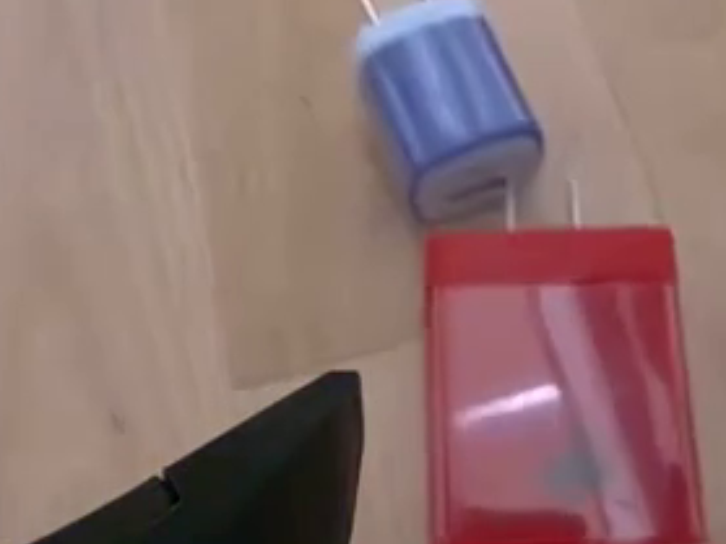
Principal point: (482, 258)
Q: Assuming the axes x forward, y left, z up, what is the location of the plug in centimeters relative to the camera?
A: 15.6, 0.7, 2.8
